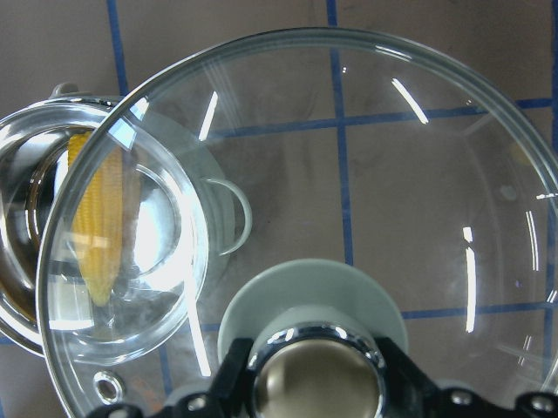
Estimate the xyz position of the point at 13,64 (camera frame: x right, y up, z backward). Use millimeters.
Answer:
(-311, 163, -459)

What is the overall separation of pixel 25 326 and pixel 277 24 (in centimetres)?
40.3

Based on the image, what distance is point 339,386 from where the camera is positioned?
121mm

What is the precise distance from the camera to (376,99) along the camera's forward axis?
17.41 inches

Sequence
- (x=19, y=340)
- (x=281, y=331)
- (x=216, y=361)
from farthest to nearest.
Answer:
(x=19, y=340), (x=216, y=361), (x=281, y=331)

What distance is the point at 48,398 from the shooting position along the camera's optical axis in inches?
20.97

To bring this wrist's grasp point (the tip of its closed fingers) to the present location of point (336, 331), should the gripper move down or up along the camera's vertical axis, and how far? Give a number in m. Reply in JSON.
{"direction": "up", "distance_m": 0.020}

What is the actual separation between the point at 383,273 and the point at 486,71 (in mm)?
253

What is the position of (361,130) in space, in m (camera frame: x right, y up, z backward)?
(0.092, 0.091, -0.482)

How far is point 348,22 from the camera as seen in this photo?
1.431ft

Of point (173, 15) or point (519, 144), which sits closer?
point (519, 144)

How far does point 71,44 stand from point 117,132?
36.4cm

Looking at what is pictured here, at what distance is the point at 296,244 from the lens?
43.8cm

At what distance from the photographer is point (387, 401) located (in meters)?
0.108

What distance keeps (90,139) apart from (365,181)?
1.064ft

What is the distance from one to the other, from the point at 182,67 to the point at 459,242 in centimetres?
40.4

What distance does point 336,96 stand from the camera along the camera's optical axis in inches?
17.83

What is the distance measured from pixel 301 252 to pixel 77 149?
0.816 feet

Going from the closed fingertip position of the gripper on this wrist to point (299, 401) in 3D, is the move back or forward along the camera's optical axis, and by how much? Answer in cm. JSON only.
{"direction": "back", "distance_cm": 3.9}

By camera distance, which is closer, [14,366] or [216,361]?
[216,361]

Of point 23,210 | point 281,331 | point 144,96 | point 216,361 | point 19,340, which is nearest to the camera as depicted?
point 281,331

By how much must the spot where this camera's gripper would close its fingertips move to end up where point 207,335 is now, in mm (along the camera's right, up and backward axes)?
(-55, -14, -71)

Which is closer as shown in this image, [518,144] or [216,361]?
[518,144]

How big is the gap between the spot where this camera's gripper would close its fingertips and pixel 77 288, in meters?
0.113

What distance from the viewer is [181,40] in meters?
0.447

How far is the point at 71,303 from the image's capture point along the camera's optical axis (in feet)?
0.601

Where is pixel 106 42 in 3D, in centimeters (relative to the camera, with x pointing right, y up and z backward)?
(-19.9, 18.4, -45.1)
